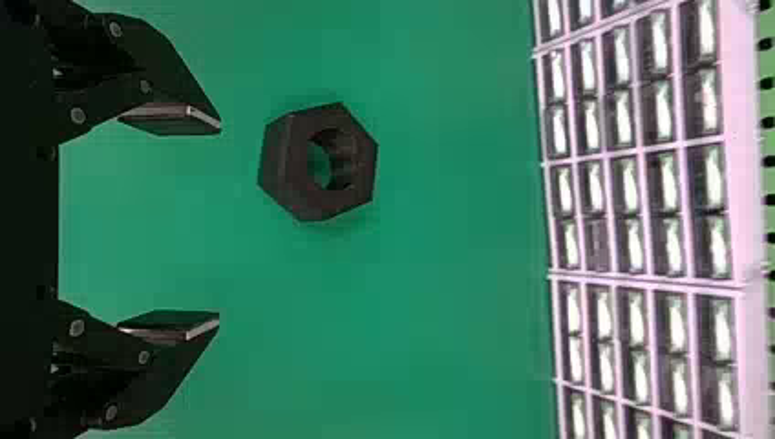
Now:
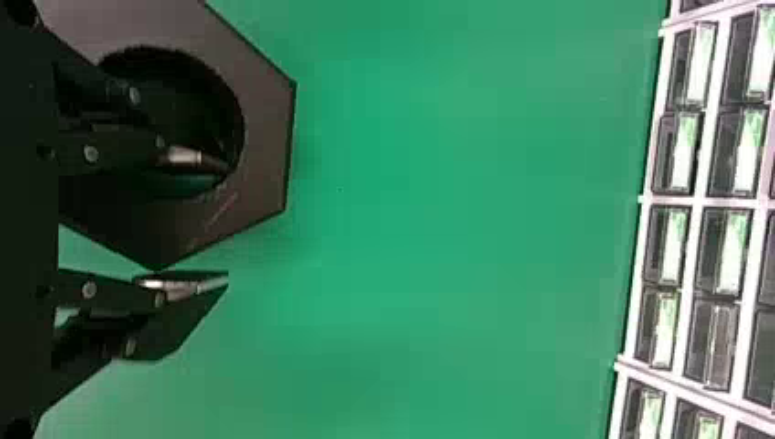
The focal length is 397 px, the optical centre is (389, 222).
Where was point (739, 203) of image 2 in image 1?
[595, 155]
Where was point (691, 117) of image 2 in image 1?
[559, 109]
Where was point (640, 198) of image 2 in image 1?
[542, 164]
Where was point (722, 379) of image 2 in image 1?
[607, 265]
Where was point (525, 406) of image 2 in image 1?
[495, 307]
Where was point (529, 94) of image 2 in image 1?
[459, 113]
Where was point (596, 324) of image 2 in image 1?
[530, 250]
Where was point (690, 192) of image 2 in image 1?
[568, 155]
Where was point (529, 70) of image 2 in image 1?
[457, 99]
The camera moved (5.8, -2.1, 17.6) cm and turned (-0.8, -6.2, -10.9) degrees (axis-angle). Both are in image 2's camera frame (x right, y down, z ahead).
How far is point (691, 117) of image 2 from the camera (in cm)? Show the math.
Same point in image 1: (559, 109)
Lens distortion: small
With the camera's turn undone = (559, 109) rotated by (0.8, 6.2, 10.9) degrees = (634, 137)
Parallax in x = 634 − 691 = -57 px
Pixels from centre = 634 − 389 = 245 px
Depth = (focal length × move right − pixels from centre × move ahead) ÷ parallax = (397 × 5.8 − 245 × 17.6) ÷ (-57) = (2302.6 − 4312) ÷ (-57) = -2009.4 ÷ (-57) = 35.3 cm
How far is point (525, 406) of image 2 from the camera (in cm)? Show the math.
Same point in image 1: (495, 307)
Lens distortion: small
With the camera's turn undone = (495, 307) rotated by (0.8, 6.2, 10.9) degrees = (524, 327)
Parallax in y = 327 − 406 = -79 px
Pixels from centre = 327 − 222 = 105 px
Depth = (focal length × move down − pixels from centre × move ahead) ÷ parallax = (397 × (-2.1) − 105 × 17.6) ÷ (-79) = (-833.7 − 1848) ÷ (-79) = -2681.7 ÷ (-79) = 33.9 cm
